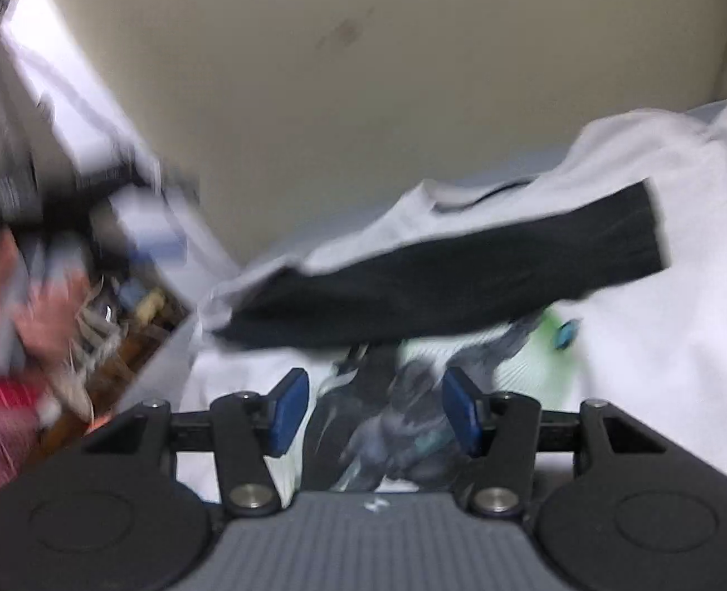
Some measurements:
- greater camera distance (the surface at (213,78), the surface at (651,20)): the surface at (213,78)
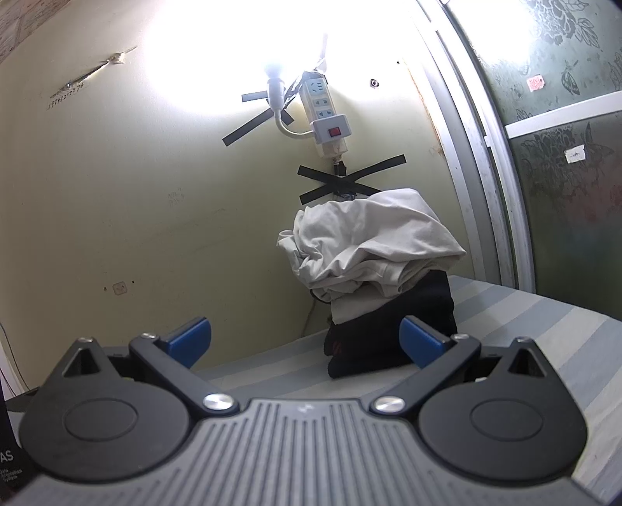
- greater camera distance (the surface at (536,232), the surface at (363,22)): the surface at (363,22)
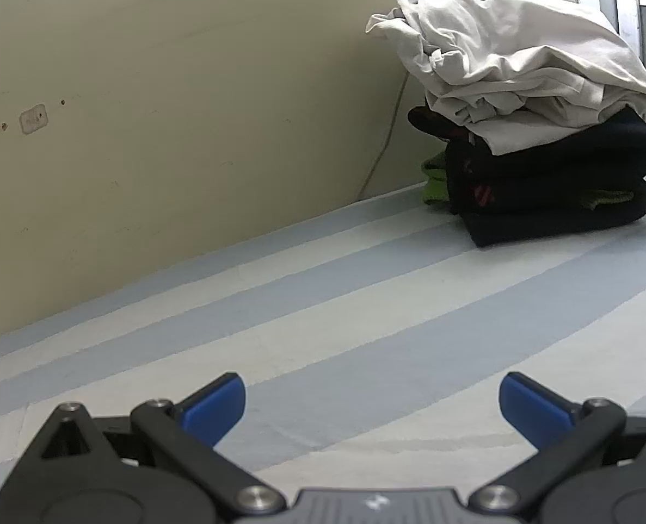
- greater camera distance (the surface at (290,242), the surface at (295,277)): the surface at (290,242)
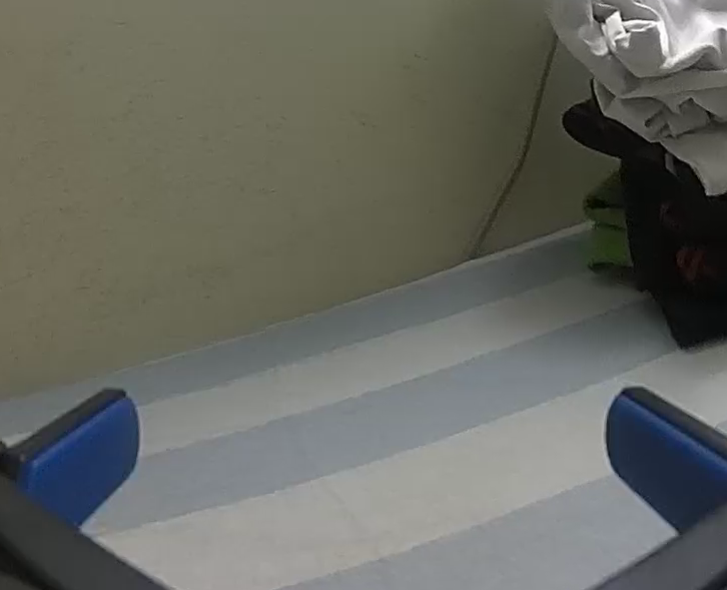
- greater camera distance (the surface at (1,462), the surface at (206,177)): the surface at (206,177)
